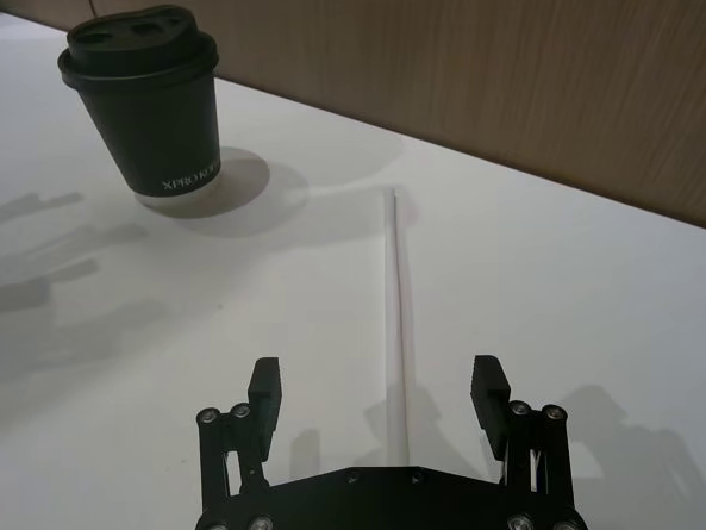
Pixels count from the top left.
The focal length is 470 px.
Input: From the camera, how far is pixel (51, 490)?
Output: 18.4 centimetres
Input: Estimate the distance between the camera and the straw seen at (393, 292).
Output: 26.5 centimetres
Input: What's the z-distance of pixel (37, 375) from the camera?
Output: 22.2 centimetres
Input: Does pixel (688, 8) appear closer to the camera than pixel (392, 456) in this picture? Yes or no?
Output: no
